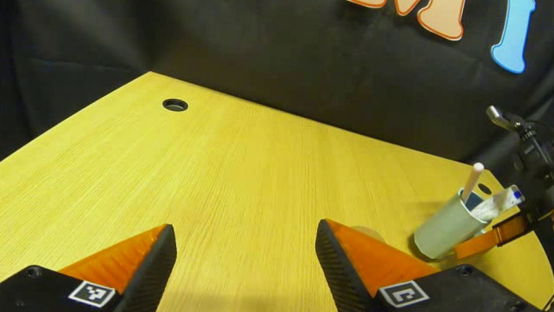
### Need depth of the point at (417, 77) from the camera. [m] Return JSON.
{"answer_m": 0.607}

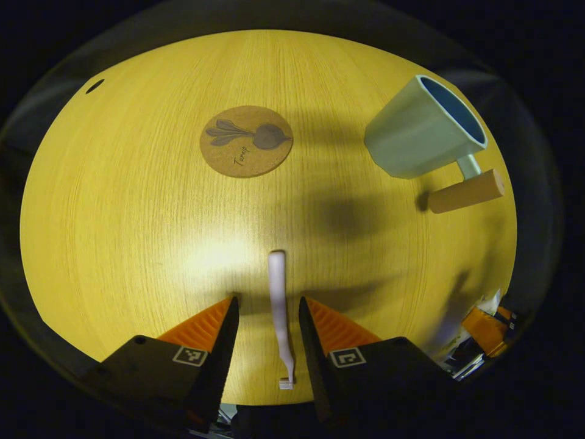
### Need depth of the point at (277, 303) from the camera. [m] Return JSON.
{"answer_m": 0.147}

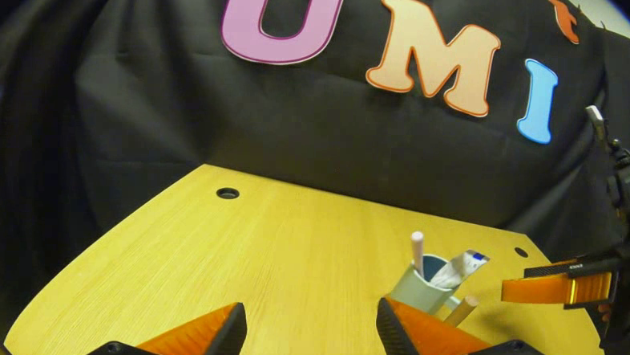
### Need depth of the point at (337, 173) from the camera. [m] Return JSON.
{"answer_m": 0.676}

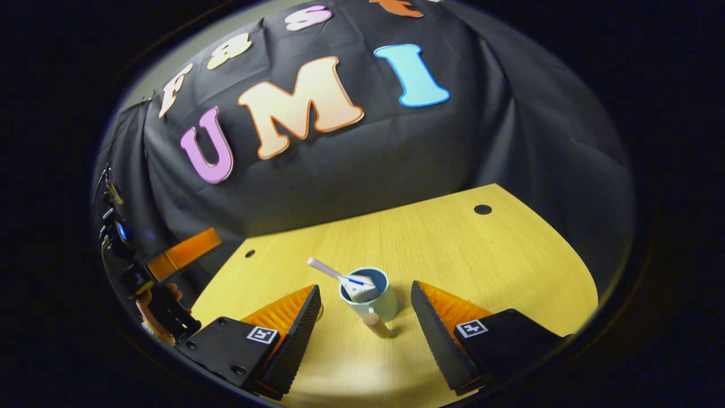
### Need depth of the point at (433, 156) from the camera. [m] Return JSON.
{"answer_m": 0.521}

